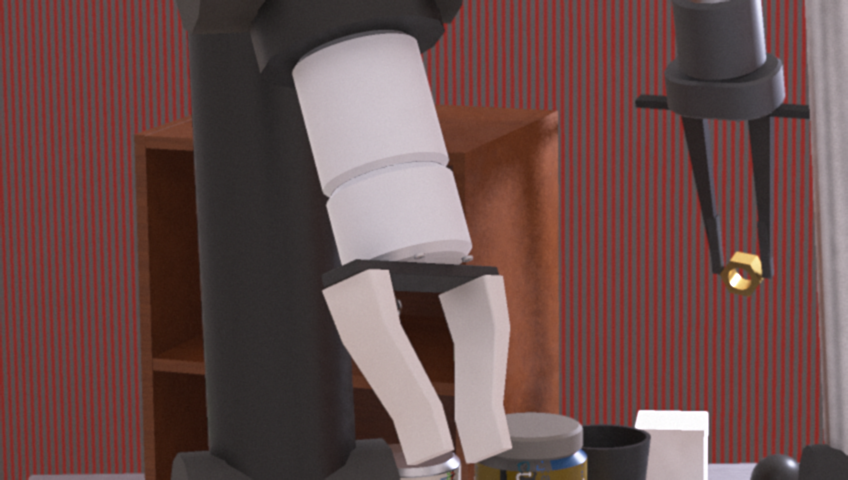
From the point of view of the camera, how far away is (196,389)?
211.9 cm

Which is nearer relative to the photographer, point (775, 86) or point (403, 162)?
point (403, 162)

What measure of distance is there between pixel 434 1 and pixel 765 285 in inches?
134.68

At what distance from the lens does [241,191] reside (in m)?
1.734

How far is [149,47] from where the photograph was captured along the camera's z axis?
4970mm

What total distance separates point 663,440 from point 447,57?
259.8 cm

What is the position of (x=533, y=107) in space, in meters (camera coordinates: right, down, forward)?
(0.167, -0.202, 4.807)

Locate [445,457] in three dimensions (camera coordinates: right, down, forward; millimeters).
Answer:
(13, 133, 1930)

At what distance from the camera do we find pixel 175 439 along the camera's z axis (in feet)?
6.870

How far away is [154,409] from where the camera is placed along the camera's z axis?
6.765 ft

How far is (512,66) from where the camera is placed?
15.762ft

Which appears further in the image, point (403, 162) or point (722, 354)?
point (722, 354)

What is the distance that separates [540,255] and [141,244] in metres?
0.264

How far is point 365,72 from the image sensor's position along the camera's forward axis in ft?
4.439

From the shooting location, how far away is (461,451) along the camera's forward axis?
78.08 inches

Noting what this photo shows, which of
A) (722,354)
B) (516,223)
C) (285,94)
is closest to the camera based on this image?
(285,94)

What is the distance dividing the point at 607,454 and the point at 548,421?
15.7 centimetres
